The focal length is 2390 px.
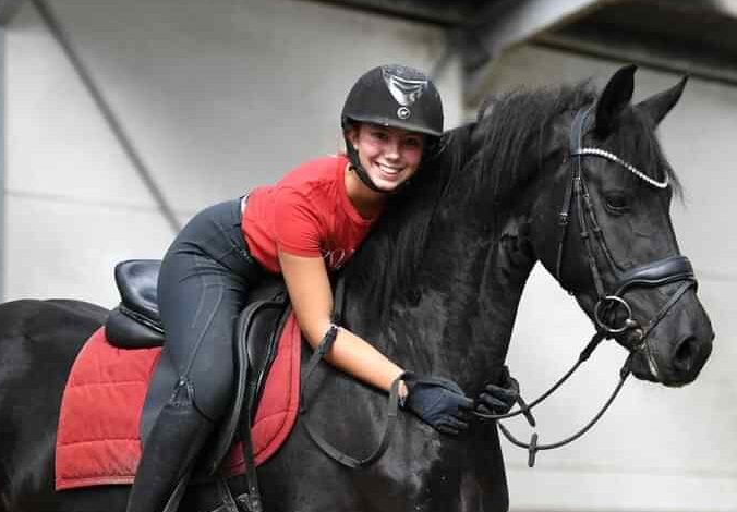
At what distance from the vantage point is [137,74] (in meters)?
12.9

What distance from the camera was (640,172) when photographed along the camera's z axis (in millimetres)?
5545

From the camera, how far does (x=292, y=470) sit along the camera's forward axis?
585 centimetres

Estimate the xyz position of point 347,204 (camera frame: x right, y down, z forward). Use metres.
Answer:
(-0.05, -0.13, 5.99)

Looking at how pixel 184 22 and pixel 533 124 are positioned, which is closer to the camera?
pixel 533 124

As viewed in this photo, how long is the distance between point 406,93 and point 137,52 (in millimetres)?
7286

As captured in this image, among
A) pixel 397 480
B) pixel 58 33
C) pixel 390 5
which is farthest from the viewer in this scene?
pixel 390 5

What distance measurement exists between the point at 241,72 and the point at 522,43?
215 cm

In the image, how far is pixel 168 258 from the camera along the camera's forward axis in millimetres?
6354

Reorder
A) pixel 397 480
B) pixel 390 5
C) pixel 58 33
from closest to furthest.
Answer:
pixel 397 480, pixel 58 33, pixel 390 5

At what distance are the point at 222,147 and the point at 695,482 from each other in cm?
476

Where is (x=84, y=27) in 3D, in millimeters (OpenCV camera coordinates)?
(-1503, -1208, 12647)

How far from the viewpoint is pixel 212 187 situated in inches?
521

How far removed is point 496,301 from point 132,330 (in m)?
1.19

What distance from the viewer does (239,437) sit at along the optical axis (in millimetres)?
5928

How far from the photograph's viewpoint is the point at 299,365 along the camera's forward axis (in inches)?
234

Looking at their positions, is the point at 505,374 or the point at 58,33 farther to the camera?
the point at 58,33

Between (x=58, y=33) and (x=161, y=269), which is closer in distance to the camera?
(x=161, y=269)

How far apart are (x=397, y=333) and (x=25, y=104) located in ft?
21.2

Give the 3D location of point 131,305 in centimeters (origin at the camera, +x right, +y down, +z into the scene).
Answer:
(-67, 14, 673)

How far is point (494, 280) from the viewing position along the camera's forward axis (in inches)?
235

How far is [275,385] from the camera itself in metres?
5.92

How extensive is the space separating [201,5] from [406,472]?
804 centimetres
